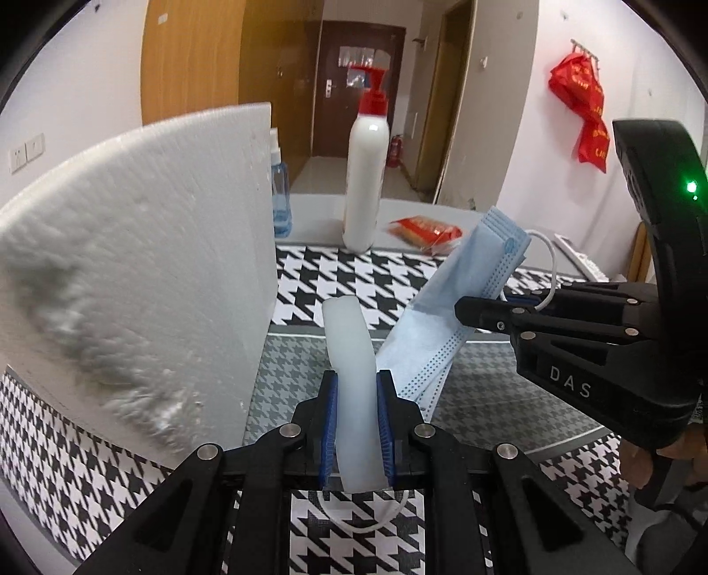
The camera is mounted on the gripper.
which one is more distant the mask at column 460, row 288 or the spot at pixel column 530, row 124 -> Farther: the spot at pixel column 530, row 124
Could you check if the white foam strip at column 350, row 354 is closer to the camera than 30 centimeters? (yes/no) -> Yes.
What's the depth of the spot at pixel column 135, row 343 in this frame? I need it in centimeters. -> Close to 5.2 centimeters.
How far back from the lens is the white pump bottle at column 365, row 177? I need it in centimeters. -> Roughly 23.6 centimeters.
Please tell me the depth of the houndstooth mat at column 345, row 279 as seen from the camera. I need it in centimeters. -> I'd say 26.4 centimeters.
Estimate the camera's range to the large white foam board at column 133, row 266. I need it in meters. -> I'd estimate 0.050 meters.
